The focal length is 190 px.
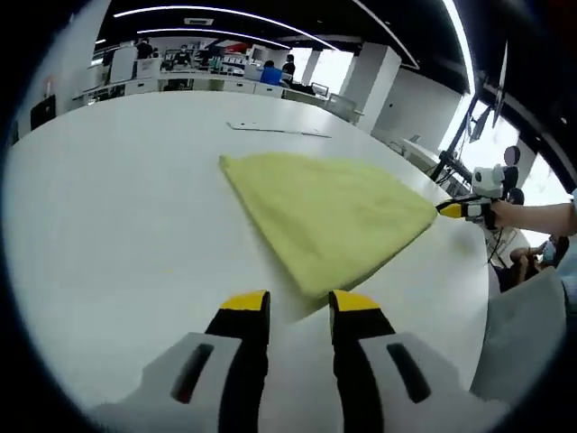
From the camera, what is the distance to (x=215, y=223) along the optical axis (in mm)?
158

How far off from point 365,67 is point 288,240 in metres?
4.62

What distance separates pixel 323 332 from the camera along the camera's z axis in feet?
0.37

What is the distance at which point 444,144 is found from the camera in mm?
3215

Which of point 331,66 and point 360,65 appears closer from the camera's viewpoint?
point 360,65

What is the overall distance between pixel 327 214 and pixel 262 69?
264.1 cm

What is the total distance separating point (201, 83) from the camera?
306.3 cm

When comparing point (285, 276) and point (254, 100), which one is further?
point (254, 100)

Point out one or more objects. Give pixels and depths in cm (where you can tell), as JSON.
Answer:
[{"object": "white round table", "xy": [117, 207]}, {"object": "flat white strip", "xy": [277, 130], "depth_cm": 41.0}, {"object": "yellow garment", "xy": [328, 212], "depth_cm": 22.0}]

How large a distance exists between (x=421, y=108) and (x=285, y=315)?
5.16 metres

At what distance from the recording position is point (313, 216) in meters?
0.20

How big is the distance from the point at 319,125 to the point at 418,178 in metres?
0.39

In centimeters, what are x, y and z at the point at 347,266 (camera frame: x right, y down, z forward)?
(4.6, 4.9, 16.4)

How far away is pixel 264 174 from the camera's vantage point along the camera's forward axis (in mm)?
237

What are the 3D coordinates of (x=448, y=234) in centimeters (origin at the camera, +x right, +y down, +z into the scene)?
(31.9, 4.7, 30.5)

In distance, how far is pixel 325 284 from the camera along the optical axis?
0.469ft

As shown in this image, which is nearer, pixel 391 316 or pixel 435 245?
pixel 391 316

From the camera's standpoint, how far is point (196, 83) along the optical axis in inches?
118.42
